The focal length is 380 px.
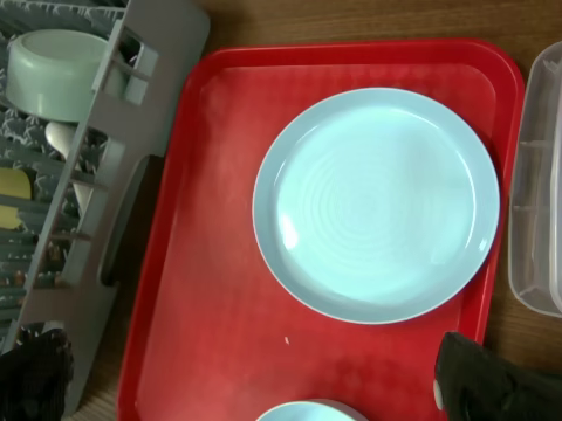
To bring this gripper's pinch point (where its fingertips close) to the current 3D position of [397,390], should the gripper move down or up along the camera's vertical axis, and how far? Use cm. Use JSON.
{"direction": "down", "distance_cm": 10.0}

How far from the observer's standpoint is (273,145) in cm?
33.5

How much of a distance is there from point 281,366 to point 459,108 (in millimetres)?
254

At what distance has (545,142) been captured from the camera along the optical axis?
267mm

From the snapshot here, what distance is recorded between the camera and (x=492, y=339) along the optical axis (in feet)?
0.903

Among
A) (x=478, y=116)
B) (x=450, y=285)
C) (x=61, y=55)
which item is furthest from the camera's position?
(x=61, y=55)

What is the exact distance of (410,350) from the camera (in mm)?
291

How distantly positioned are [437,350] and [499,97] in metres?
0.193

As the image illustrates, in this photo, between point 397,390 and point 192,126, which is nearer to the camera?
point 397,390

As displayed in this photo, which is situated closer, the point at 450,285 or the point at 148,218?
the point at 450,285

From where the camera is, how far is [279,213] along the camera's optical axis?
0.338 m

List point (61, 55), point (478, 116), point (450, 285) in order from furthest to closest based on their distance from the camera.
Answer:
1. point (61, 55)
2. point (478, 116)
3. point (450, 285)

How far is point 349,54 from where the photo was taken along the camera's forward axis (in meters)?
0.331

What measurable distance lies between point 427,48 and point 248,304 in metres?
0.260

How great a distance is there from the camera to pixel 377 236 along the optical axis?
0.308 meters

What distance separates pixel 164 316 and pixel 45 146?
0.876 ft

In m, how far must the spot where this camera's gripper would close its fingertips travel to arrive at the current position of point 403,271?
0.225

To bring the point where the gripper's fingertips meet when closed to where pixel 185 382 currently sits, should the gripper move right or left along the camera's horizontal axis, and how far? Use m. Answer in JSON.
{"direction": "left", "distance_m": 0.084}

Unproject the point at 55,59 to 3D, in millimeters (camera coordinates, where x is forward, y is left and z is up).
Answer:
(333, 208, 140)

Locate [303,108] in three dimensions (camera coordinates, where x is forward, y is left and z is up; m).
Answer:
(0.349, -0.020, 0.094)

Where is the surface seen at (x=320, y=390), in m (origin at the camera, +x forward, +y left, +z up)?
(0.311, -0.031, -0.146)

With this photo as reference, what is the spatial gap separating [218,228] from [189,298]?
0.245 feet

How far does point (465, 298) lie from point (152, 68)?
0.346m

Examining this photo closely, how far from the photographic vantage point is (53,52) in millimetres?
337

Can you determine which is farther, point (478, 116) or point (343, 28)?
point (343, 28)

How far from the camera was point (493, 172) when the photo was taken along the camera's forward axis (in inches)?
10.72

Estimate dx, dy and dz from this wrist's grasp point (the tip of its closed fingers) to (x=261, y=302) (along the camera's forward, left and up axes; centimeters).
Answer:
(24.4, 1.1, -4.7)
